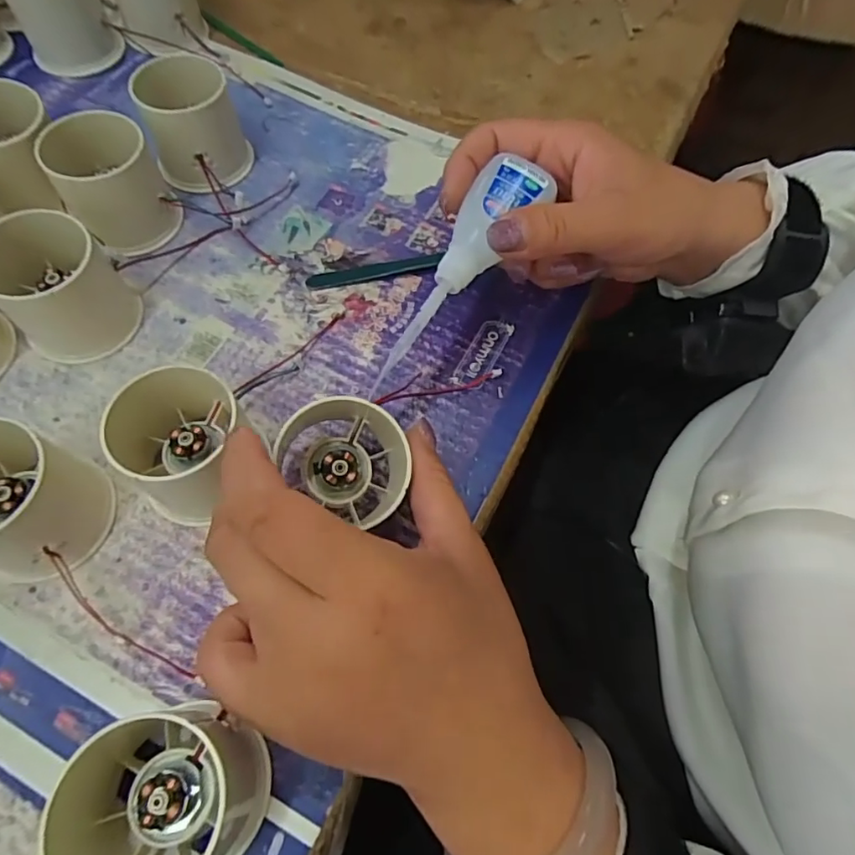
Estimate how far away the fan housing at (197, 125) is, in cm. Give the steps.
Endpoints: (156, 57), (209, 192)
Actual span ≈ 8.3 cm
Span in pixels = sqrt((209 - 156)^2 + (192 - 57)^2) = 145 px
Focal length ≈ 540 px
Distance from the camera = focal length * actual span / span in pixels = 540 * 8.3 / 145 = 30.9 cm
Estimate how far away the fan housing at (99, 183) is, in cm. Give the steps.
Endpoints: (74, 113), (147, 253)
Actual span ≈ 8.6 cm
Span in pixels = sqrt((147 - 74)^2 + (253 - 113)^2) = 158 px
Distance from the camera = focal length * actual span / span in pixels = 540 * 8.6 / 158 = 29.4 cm
